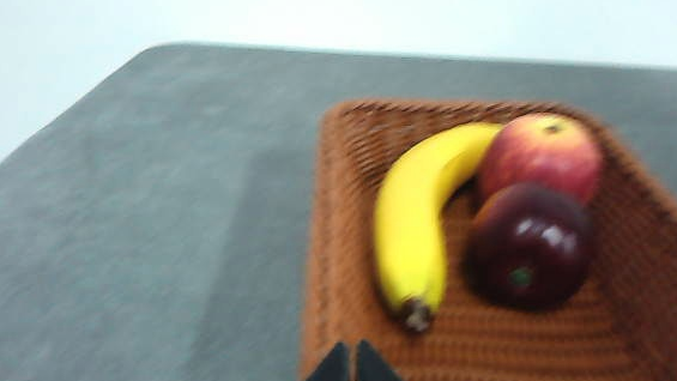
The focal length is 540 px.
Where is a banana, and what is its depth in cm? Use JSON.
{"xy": [415, 215], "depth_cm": 29.1}
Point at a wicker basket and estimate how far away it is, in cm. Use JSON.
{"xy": [632, 298], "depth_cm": 28.3}
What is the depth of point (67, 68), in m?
0.697
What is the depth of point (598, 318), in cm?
29.1
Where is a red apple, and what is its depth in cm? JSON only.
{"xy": [542, 153], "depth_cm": 31.0}
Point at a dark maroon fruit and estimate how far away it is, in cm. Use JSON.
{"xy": [530, 245], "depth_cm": 26.7}
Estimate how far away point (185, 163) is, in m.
0.427
